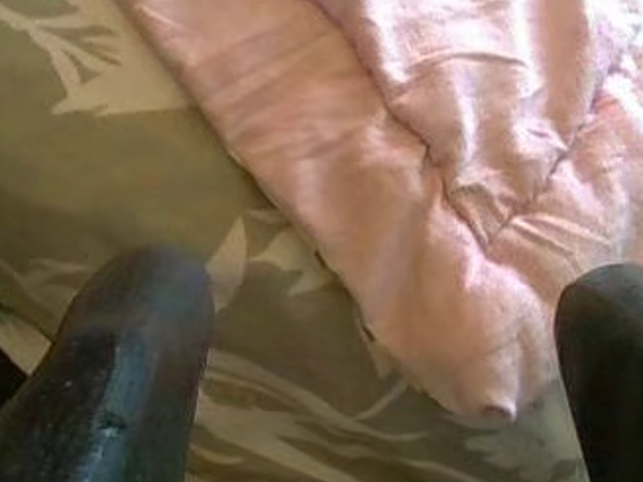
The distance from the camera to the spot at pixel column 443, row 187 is 26.2 centimeters.
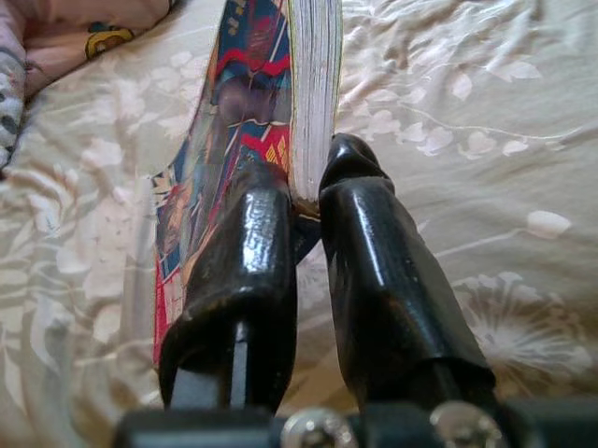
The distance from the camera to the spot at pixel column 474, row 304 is 21.6 centimeters.
